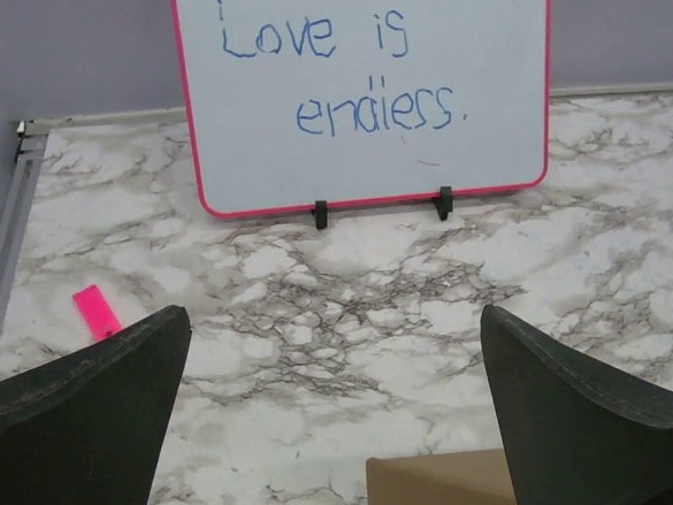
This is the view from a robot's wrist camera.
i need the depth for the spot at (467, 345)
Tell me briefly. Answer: It's 0.511 m away.
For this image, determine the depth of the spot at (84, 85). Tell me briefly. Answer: Estimated at 0.664 m.
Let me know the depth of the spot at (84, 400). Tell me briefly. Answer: Roughly 0.093 m.
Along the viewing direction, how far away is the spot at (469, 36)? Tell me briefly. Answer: 0.556 m.
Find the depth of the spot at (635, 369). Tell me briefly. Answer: It's about 0.501 m away.
